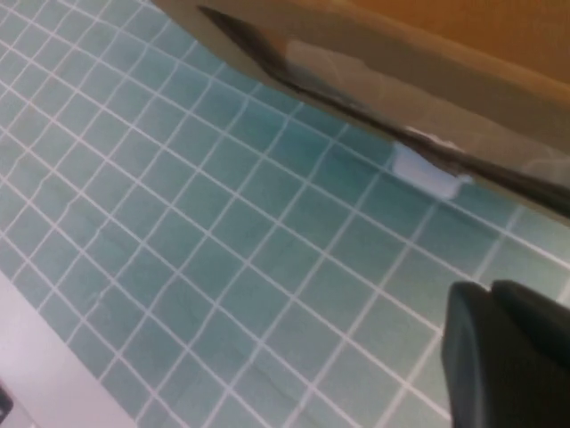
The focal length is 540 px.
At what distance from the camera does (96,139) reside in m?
0.532

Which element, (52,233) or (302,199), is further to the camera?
(52,233)

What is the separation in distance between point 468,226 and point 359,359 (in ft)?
0.389

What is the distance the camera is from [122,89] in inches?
21.51

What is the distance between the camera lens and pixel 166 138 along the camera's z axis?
50.0cm

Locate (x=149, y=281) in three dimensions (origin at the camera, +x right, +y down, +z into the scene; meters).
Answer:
(-0.106, 0.046, 0.446)

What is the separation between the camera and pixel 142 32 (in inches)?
22.42

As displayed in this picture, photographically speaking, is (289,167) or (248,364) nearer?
(248,364)

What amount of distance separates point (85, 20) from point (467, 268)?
49.8cm

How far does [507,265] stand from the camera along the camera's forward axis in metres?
0.357

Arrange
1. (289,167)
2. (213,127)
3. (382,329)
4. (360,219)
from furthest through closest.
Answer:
(213,127), (289,167), (360,219), (382,329)

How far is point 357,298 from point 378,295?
1.4 cm

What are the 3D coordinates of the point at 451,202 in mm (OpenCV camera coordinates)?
(124, -16, 384)

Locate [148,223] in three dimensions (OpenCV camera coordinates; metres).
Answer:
(-0.112, -0.002, 0.470)

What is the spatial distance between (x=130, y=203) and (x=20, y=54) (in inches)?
11.15

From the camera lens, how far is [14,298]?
0.489m

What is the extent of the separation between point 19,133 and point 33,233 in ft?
0.427

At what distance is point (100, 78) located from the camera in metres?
0.564

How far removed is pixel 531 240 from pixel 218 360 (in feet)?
0.764

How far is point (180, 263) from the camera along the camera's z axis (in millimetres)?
442

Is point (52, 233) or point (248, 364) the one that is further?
point (52, 233)

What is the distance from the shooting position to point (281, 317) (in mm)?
394

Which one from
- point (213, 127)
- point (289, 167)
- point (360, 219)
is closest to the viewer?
point (360, 219)
